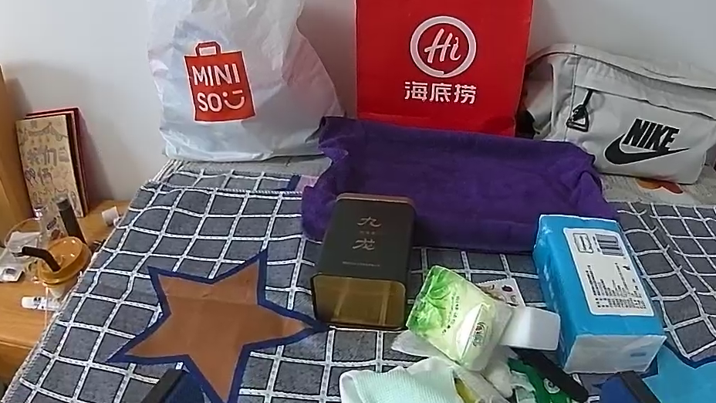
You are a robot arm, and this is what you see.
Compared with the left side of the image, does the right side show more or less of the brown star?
Less.
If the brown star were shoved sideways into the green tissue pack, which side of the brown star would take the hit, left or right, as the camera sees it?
Right.
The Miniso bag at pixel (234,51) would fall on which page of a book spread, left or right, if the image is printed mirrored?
Right.
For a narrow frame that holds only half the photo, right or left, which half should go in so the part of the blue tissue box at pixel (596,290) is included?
Right.
